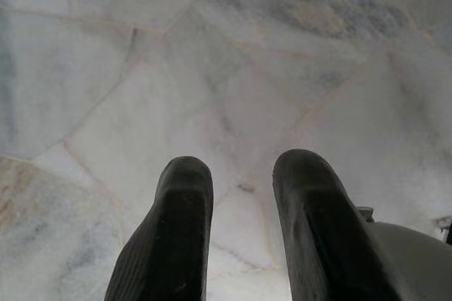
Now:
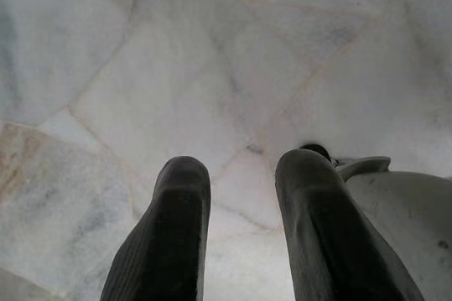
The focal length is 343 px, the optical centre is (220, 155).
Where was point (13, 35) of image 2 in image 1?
[13, 71]
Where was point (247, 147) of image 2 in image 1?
[239, 186]
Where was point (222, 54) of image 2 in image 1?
[215, 94]
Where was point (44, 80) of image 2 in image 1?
[41, 115]
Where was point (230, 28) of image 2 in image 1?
[223, 70]
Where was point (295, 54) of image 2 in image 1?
[286, 97]
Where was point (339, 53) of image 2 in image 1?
[327, 96]
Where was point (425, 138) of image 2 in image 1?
[411, 180]
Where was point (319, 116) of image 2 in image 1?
hidden
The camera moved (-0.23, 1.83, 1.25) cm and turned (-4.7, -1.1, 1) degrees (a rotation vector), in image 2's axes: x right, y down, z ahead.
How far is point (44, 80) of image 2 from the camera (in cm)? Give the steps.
Same point in image 1: (41, 115)
Lens distortion: small
Corrected for the turn = (41, 115) rotated by (4.7, 1.1, -1) degrees = (46, 90)
Shift in y = 90 - 80 = 10 px
Pixels from centre = 90 - 155 = -65 px
Depth = (focal length × move down - pixels from centre × move ahead) / shift = (343 × 1.83 - (-65) × 1.25) / 10 = (627.69 - (-81.25)) / 10 = 708.94 / 10 = 70.9 cm
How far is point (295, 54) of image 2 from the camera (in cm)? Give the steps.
Same point in image 1: (286, 97)
Lens distortion: small
Corrected for the turn = (286, 97) rotated by (4.7, 1.1, -1) degrees = (293, 66)
Shift in y = 66 - 54 = 12 px
Pixels from centre = 66 - 155 = -89 px
Depth = (focal length × move down - pixels from centre × move ahead) / shift = (343 × 1.83 - (-89) × 1.25) / 12 = (627.69 - (-111.25)) / 12 = 738.94 / 12 = 61.6 cm
